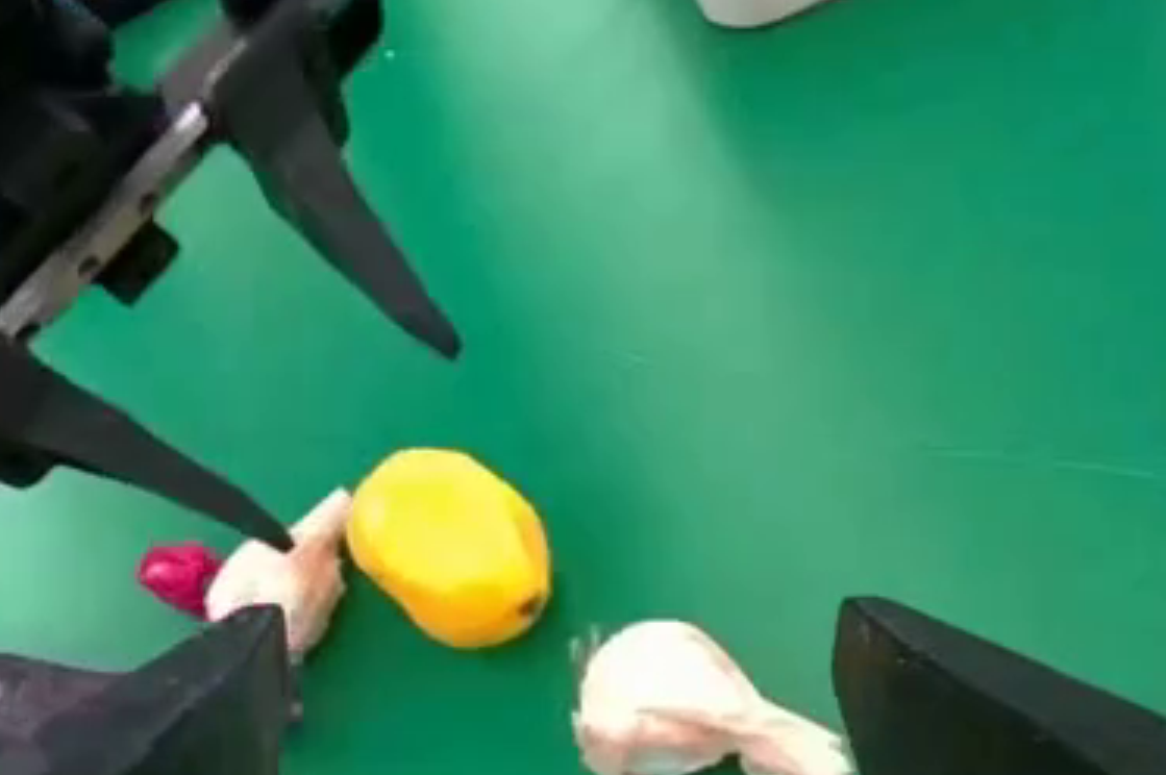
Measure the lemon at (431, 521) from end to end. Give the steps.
Real span ≈ 6.5 cm
Edges: (376, 467), (531, 621)
Apparent span = √((531 - 376)² + (621 - 467)²) = 218 px
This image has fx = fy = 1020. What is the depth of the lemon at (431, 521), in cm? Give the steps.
Depth = focal length · real span / apparent span = 1020 · 6.5 / 218 = 30.4 cm
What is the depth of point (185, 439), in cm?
41.4
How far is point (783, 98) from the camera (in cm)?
38.4
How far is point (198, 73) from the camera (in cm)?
23.4
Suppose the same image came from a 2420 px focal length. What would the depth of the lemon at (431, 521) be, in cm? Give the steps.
Depth = focal length · real span / apparent span = 2420 · 6.5 / 218 = 72.2 cm
